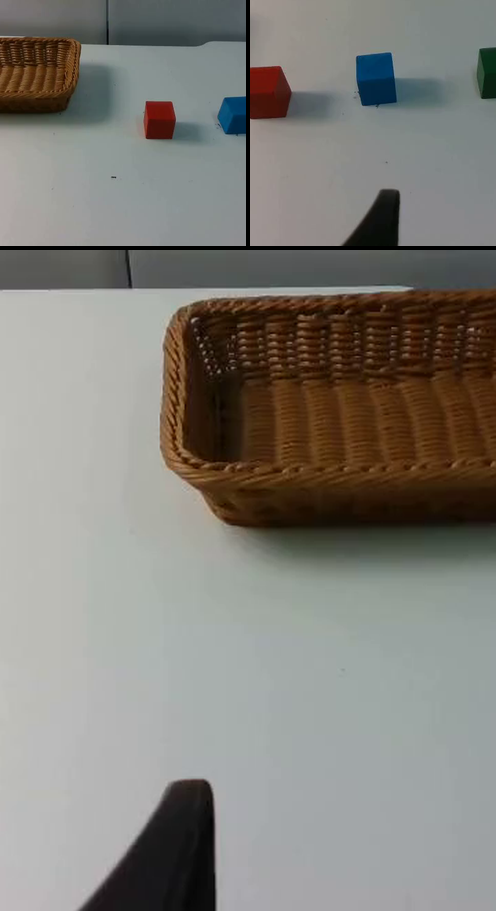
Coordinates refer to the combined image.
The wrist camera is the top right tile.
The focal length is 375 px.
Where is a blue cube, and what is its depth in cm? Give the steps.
Position in the image: (376, 78)
Endpoints: (373, 54), (378, 104)
Apparent size = sqrt((378 - 373)^2 + (104 - 54)^2) = 50 px
Physical size ≈ 6.9 cm
Distance from the camera = focal length * physical size / apparent size = 375 * 6.9 / 50 = 51.8 cm
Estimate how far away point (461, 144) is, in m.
0.474
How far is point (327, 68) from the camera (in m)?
0.575
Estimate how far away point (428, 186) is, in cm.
43.7
